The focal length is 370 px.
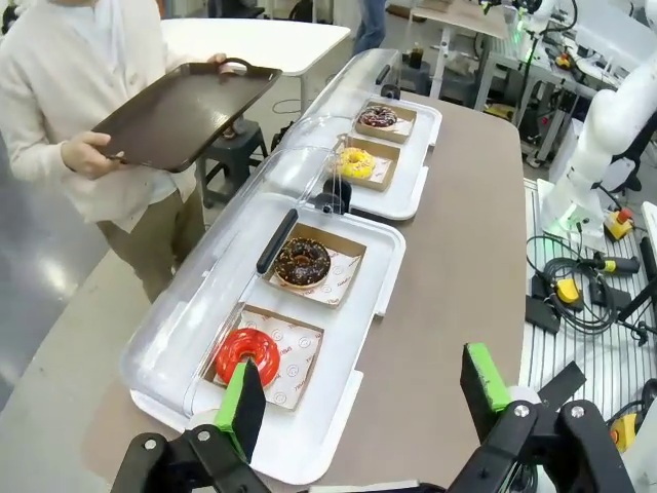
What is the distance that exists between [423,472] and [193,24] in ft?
6.375

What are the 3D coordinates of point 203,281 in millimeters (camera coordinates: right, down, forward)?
(-134, 33, 390)

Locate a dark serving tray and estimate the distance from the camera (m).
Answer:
[186,112], 0.642 m

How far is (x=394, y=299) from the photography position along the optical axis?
0.601 metres

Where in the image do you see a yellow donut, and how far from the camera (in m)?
(356,163), 0.756 m

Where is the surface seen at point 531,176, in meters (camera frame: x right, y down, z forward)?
(1.340, -0.497, 2.166)

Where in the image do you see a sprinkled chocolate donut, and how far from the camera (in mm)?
(379,115), 880 mm

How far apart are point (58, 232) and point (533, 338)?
2334 mm

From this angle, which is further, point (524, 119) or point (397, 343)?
point (524, 119)

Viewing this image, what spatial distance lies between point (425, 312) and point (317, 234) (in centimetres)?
22.5

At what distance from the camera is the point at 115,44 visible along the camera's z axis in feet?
1.892

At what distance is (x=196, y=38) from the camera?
1372mm

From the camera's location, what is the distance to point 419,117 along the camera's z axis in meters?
0.922

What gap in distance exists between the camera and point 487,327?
572 millimetres

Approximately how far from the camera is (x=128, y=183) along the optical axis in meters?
0.755

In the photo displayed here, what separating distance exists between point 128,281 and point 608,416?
1882 millimetres

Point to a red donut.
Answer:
(246, 350)

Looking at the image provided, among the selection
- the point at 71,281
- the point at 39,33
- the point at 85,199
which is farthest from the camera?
the point at 71,281

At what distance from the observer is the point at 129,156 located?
552mm

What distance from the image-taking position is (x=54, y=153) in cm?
53.5

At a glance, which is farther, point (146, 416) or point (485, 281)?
point (485, 281)
